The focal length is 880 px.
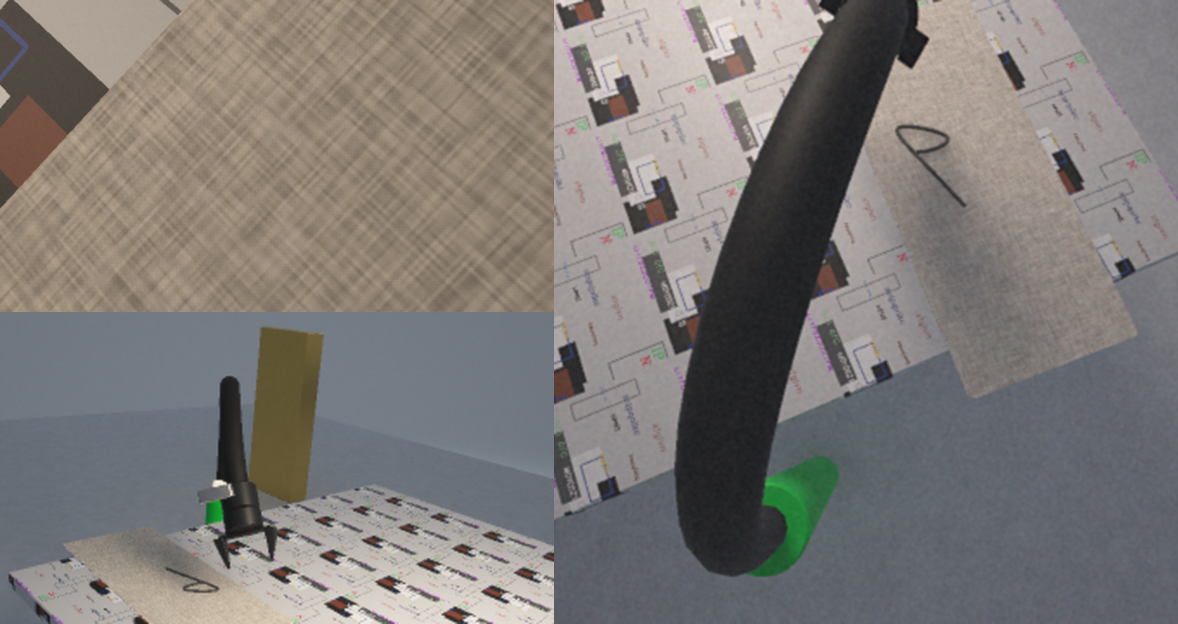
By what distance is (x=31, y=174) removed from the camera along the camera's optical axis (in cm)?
23.6

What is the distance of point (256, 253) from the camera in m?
0.211

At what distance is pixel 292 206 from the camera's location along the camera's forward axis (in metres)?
0.212

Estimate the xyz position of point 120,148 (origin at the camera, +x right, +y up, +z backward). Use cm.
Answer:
(-4.1, 0.2, -22.9)

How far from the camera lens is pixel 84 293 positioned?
0.222 meters

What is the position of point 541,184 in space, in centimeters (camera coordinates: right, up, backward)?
(5.8, -0.6, -19.7)

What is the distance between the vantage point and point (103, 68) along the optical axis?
237 mm

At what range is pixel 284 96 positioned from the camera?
0.219 metres

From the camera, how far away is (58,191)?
231mm

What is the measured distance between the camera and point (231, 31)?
22.7cm

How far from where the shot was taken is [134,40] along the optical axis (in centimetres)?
23.7
